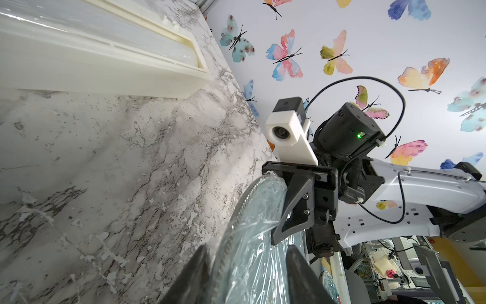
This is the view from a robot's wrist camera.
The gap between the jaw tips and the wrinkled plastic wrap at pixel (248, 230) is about 1.2 centimetres.
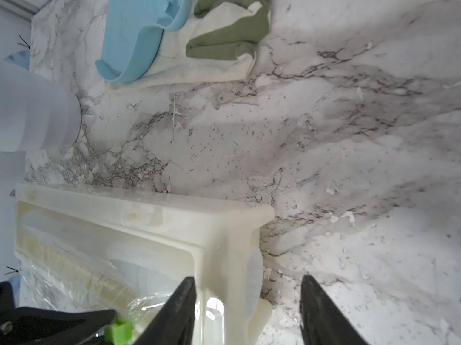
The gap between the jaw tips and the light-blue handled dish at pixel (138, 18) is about 29.7 centimetres.
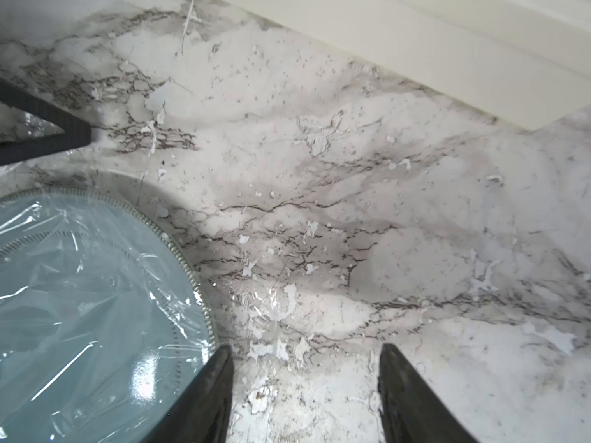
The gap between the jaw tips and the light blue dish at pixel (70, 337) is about 18.0 centimetres.
